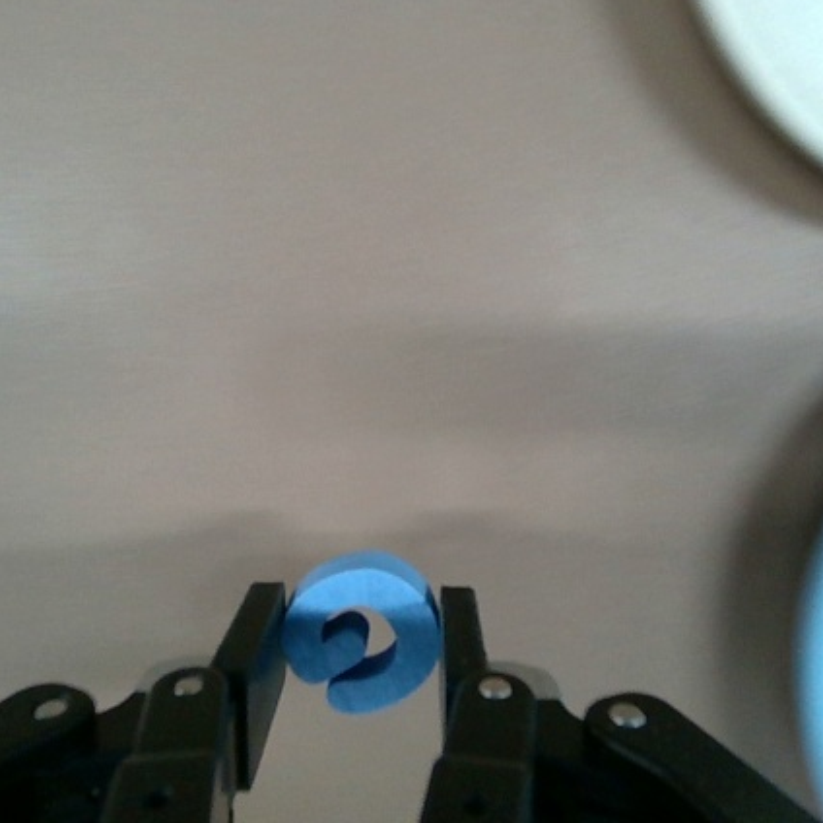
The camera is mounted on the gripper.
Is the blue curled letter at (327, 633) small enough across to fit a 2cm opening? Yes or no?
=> No
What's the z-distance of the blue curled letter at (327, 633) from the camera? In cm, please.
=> Roughly 16cm
